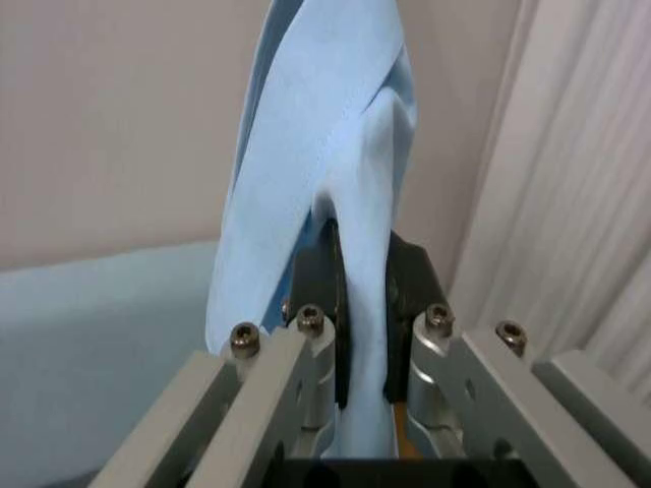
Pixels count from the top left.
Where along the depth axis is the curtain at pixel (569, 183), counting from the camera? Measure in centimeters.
59.1

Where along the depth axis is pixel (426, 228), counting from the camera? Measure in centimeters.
89.9

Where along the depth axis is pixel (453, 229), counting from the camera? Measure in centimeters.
92.2

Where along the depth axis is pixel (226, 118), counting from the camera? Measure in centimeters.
63.8

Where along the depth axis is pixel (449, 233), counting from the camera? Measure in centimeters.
92.8

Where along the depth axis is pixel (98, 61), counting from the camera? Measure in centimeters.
54.5

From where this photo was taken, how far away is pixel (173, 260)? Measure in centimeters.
70.1

